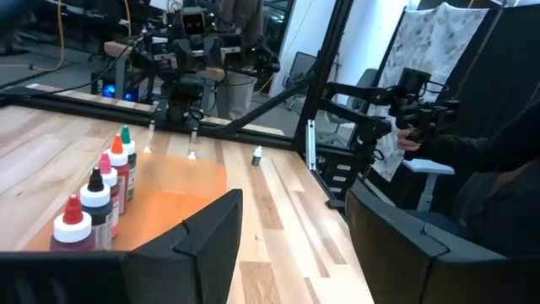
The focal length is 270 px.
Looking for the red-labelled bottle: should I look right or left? left
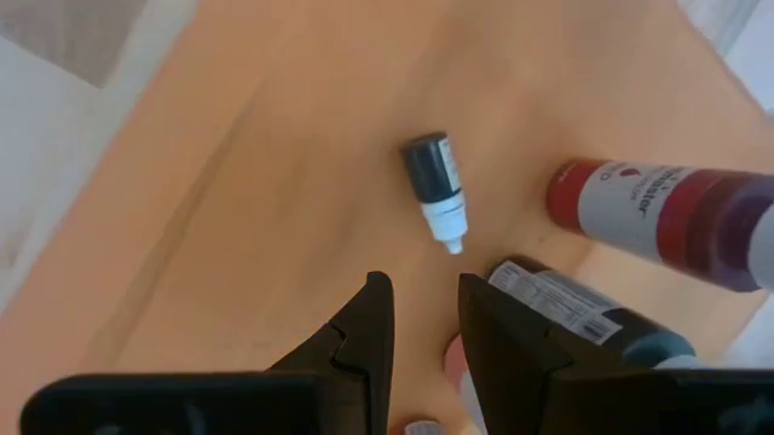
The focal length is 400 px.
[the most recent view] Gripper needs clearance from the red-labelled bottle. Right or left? left
